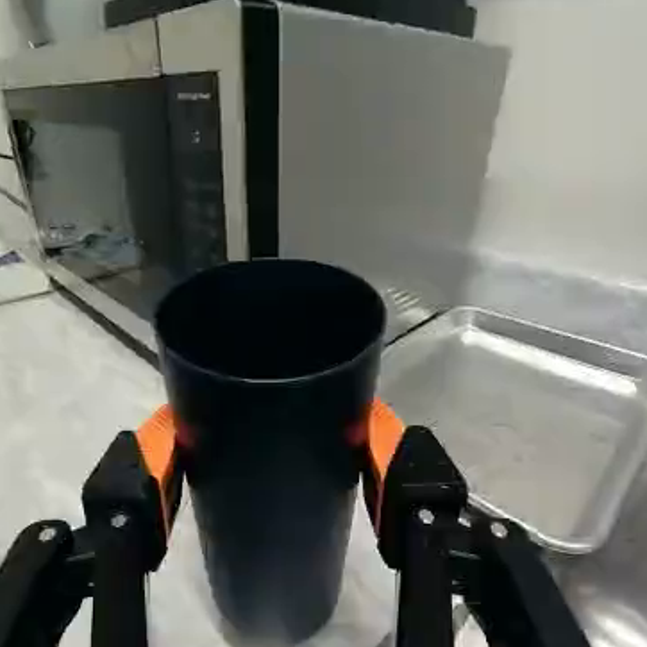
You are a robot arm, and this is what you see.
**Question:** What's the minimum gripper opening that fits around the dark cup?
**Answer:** ~2.4 in

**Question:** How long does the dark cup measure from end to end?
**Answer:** ~6.7 in

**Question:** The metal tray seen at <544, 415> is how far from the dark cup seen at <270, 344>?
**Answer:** ~13.7 in

